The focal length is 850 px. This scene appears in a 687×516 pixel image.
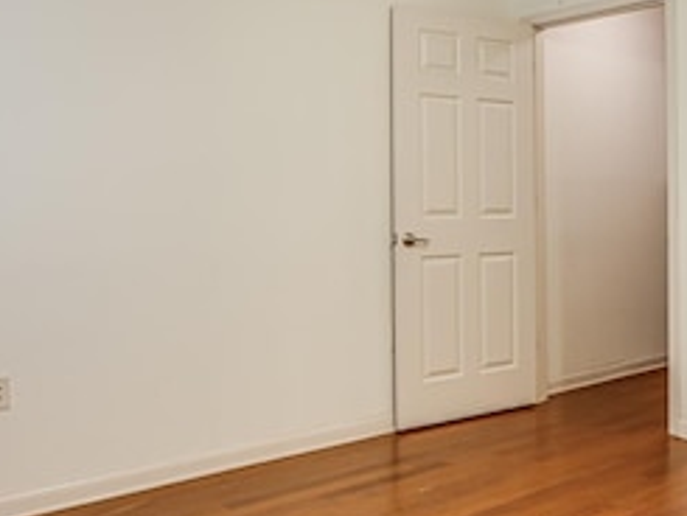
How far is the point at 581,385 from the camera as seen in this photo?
4982mm

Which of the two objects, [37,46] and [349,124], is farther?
[349,124]

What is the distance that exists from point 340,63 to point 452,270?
1174 millimetres

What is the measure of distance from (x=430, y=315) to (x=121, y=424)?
1.51 metres

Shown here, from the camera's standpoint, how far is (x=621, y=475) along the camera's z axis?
132 inches

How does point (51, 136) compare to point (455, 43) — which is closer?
point (51, 136)

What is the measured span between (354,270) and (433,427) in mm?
882

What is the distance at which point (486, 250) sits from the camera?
4.41 metres

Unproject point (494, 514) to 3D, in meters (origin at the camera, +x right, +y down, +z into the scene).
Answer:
(0.55, 0.91, 3.02)

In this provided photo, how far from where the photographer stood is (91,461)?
3447mm

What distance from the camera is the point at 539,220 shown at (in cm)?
462

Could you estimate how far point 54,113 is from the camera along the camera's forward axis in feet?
10.9

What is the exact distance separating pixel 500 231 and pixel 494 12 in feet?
4.04

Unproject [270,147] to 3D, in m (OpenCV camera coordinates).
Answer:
(-0.30, -0.49, 3.83)

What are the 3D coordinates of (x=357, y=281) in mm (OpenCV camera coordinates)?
(90, 108, 4112)

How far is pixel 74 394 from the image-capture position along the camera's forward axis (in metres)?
3.41

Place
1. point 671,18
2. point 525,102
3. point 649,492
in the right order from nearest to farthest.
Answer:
point 649,492 < point 671,18 < point 525,102

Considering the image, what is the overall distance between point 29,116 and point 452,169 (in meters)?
1.96

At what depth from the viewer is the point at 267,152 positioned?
3823 millimetres

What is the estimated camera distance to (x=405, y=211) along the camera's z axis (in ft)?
13.7

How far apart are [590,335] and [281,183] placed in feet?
7.48

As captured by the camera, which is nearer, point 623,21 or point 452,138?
point 452,138

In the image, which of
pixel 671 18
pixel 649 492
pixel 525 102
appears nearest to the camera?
pixel 649 492
